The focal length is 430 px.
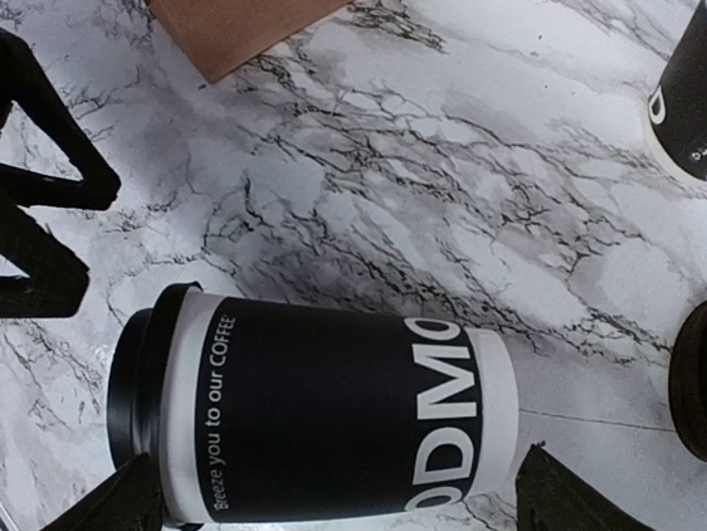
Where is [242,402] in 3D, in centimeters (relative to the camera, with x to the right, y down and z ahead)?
(-2.8, 3.5, 10.6)

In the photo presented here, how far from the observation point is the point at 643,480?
160mm

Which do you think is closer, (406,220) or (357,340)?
(357,340)

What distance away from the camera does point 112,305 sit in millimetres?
202

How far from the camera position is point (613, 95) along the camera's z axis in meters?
0.21

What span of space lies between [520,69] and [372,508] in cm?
23.2

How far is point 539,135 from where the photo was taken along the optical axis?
0.21m

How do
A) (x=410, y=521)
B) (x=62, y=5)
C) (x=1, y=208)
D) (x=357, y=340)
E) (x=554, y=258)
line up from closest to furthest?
(x=1, y=208), (x=357, y=340), (x=410, y=521), (x=554, y=258), (x=62, y=5)

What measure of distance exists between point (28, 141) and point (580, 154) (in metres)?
0.35

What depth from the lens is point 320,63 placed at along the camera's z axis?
0.759ft

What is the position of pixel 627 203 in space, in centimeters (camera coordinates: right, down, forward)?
(14.4, -3.2, 19.6)

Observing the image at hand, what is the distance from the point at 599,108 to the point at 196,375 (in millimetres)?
242

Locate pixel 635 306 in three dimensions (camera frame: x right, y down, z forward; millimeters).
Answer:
(139, 20, 183)

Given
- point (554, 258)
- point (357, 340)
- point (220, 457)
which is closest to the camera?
point (220, 457)

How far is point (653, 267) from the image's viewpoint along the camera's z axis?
18.7cm

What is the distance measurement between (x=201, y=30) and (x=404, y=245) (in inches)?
6.17

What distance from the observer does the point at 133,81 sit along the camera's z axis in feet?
0.79

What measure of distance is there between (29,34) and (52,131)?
0.29 metres

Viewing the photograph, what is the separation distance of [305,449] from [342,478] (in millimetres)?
14

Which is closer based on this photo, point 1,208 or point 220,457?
point 1,208

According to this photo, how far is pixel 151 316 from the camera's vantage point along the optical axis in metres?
0.12

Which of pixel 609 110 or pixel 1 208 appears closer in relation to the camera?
pixel 1 208

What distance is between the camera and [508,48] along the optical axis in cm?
22.6
